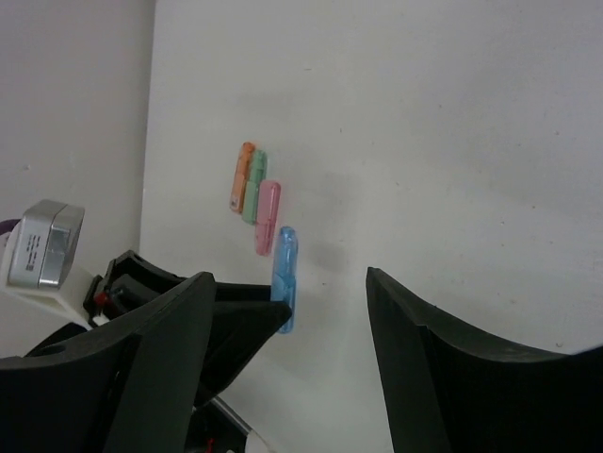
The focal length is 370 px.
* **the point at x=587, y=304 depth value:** 22 cm
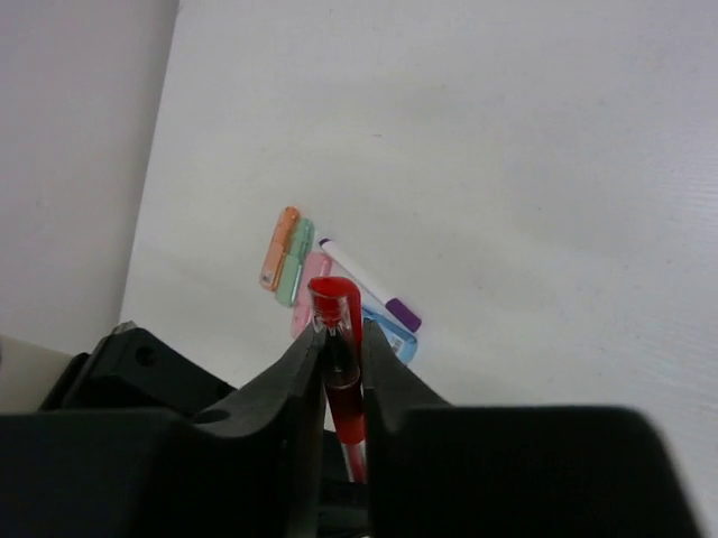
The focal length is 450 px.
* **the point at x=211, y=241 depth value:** 52 cm
